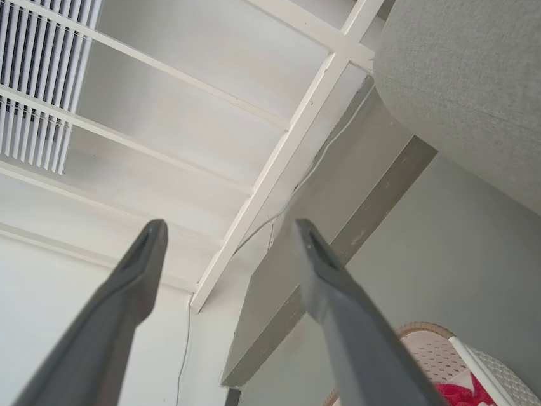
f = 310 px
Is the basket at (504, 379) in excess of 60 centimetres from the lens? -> No
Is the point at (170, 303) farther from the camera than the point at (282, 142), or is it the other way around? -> The point at (170, 303)
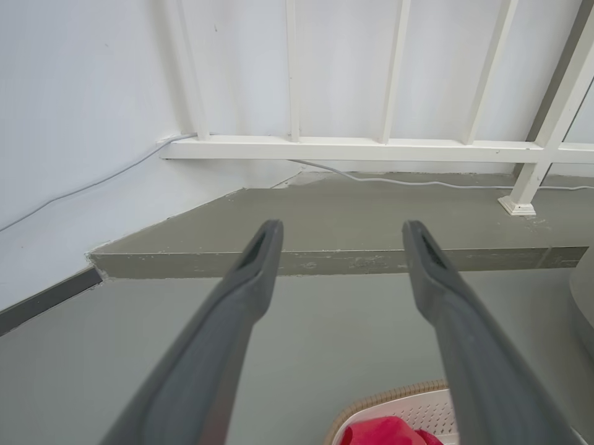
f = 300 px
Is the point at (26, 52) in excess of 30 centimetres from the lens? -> Yes
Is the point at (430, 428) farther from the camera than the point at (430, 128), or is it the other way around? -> The point at (430, 128)
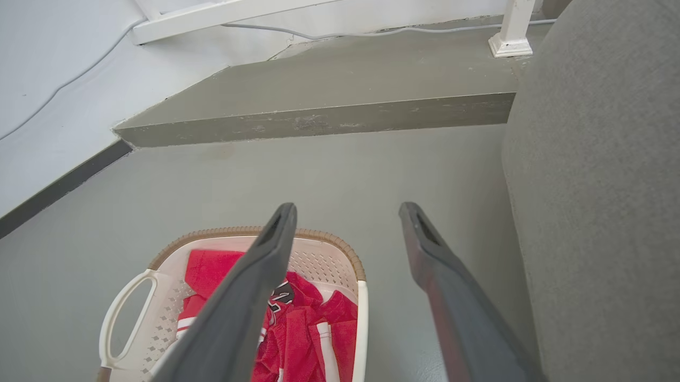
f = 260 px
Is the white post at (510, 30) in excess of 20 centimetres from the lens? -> Yes
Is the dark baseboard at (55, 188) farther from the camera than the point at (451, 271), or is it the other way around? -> The dark baseboard at (55, 188)
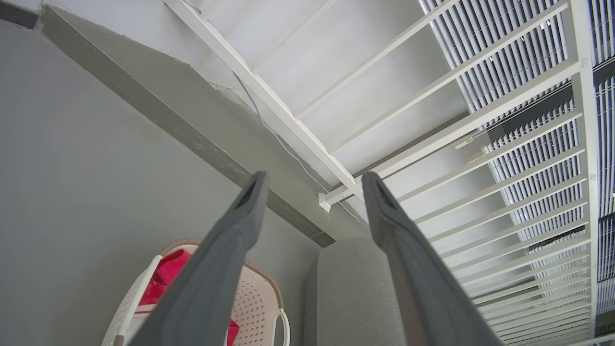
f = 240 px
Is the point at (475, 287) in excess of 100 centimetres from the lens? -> Yes
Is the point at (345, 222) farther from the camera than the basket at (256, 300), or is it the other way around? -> The point at (345, 222)
